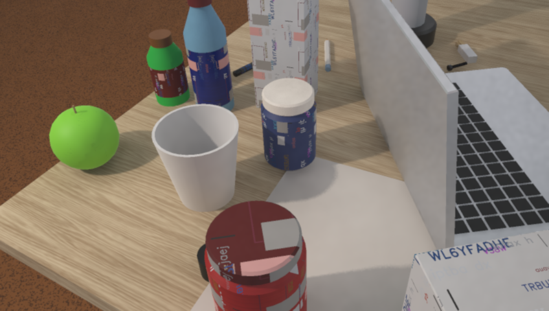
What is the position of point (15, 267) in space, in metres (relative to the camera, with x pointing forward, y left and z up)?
(1.384, 0.741, -0.319)

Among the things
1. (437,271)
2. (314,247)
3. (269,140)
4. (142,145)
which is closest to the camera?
(437,271)

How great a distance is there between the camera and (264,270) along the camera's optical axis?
329 mm

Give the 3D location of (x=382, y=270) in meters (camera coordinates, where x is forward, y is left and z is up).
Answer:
(0.466, -0.104, -0.111)

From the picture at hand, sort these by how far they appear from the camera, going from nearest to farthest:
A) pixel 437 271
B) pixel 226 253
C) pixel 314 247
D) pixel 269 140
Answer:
pixel 437 271
pixel 226 253
pixel 314 247
pixel 269 140

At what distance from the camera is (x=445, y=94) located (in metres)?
0.333

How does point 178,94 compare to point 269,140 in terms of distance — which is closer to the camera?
point 269,140

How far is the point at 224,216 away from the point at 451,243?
21.4 cm

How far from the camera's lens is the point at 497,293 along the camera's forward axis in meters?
0.263

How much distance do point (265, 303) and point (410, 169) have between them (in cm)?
23.8

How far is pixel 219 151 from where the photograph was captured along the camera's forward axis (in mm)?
475

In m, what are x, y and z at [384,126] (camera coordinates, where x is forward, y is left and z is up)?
(0.588, -0.134, 0.036)

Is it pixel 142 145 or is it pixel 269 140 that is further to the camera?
pixel 142 145

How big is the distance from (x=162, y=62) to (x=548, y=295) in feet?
1.744

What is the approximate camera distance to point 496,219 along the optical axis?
49.1 centimetres

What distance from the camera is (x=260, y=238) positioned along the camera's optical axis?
350 mm

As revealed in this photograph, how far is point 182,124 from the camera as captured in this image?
53.8 centimetres

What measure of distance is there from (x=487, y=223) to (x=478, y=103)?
8.59 inches

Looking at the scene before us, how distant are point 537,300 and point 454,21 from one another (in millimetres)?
702

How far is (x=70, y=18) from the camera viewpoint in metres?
2.671

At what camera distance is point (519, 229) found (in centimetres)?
48.1

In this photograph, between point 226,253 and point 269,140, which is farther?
point 269,140

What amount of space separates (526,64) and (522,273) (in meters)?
0.567
